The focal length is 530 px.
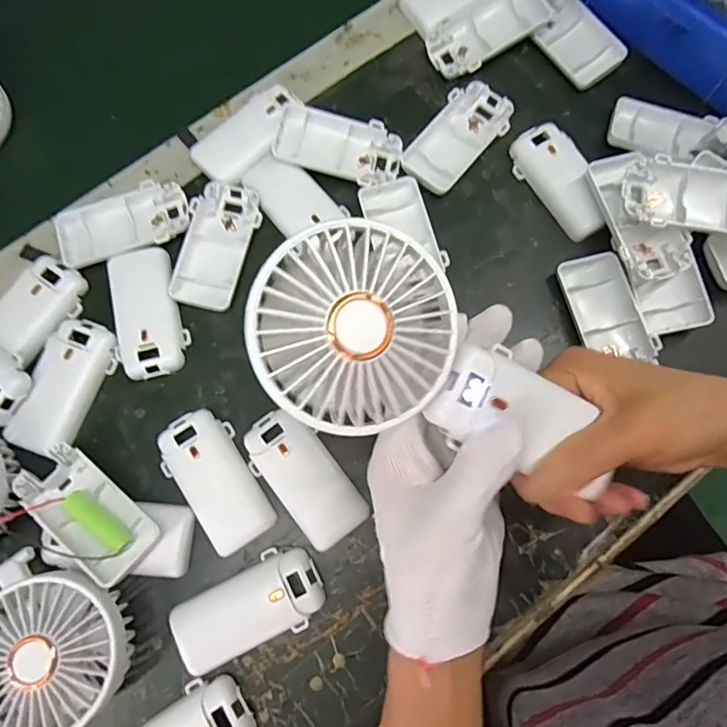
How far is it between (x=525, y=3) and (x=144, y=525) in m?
0.48

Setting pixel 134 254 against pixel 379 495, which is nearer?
pixel 379 495

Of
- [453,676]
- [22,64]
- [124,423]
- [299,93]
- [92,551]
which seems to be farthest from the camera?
[22,64]

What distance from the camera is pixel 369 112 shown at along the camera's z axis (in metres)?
0.43

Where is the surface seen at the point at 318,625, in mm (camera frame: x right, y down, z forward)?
(-29, 167, 338)

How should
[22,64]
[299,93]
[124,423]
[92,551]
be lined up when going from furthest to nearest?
[22,64], [299,93], [124,423], [92,551]

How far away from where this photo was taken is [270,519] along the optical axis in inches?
13.78

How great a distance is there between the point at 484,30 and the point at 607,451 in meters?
0.37

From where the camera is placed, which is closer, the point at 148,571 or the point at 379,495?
the point at 379,495

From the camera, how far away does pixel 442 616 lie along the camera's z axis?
9.31 inches

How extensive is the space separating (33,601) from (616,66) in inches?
21.91

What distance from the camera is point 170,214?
15.94 inches

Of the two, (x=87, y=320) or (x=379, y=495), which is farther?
(x=87, y=320)

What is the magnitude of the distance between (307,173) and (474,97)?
147mm

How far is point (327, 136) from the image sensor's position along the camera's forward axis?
407 millimetres

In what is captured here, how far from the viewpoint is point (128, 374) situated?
1.213 feet

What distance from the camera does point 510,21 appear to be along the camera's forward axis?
1.401ft

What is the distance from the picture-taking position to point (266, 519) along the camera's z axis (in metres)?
0.35

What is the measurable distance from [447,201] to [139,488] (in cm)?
30.4

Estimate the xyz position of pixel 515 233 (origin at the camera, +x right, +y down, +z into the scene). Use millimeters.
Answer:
(115, -99, 400)

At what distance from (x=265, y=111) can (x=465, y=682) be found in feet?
1.31

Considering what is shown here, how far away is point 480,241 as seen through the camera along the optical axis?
0.40 m

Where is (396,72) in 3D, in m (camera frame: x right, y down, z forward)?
(0.027, -0.237, 0.431)
